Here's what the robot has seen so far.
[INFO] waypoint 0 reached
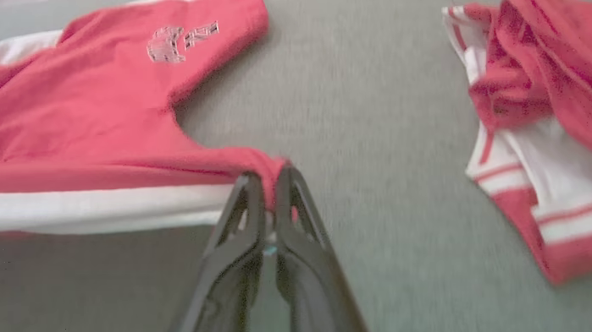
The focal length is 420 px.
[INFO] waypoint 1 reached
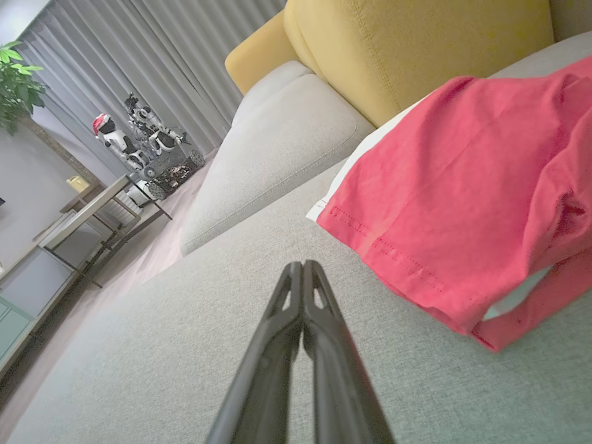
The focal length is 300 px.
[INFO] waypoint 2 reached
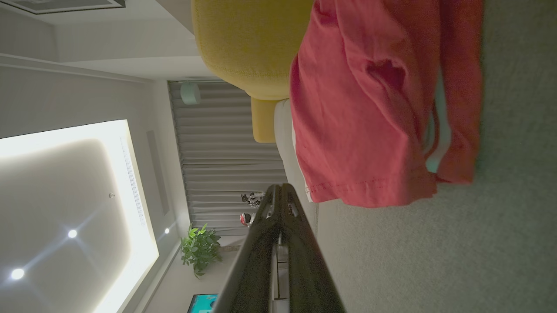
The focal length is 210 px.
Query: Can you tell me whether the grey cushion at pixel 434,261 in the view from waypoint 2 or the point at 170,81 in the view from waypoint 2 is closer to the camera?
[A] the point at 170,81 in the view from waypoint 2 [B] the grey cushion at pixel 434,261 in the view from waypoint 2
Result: [B] the grey cushion at pixel 434,261 in the view from waypoint 2
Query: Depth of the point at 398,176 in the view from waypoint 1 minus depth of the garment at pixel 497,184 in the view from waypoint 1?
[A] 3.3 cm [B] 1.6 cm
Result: [A] 3.3 cm
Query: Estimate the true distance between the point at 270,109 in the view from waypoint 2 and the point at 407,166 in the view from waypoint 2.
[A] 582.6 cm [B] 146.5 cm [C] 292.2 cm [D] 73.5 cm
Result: [C] 292.2 cm
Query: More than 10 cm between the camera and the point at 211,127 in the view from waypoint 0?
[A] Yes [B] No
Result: [A] Yes
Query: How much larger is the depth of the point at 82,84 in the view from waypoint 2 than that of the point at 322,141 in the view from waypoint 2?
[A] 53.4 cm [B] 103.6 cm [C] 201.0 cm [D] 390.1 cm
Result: [C] 201.0 cm
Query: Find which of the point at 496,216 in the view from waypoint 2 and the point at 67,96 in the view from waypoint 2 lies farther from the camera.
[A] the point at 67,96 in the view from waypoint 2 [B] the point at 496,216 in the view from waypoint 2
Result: [A] the point at 67,96 in the view from waypoint 2
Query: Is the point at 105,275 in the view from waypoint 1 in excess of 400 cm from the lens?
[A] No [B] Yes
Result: [A] No
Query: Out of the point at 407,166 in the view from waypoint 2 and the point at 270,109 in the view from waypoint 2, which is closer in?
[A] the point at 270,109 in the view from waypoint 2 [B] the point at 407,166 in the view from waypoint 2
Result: [B] the point at 407,166 in the view from waypoint 2
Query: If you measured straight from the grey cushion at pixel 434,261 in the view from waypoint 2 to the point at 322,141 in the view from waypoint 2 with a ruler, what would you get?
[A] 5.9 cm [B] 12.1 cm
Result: [B] 12.1 cm
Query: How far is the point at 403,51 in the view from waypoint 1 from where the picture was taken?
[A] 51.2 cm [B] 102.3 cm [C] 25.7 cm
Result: [A] 51.2 cm
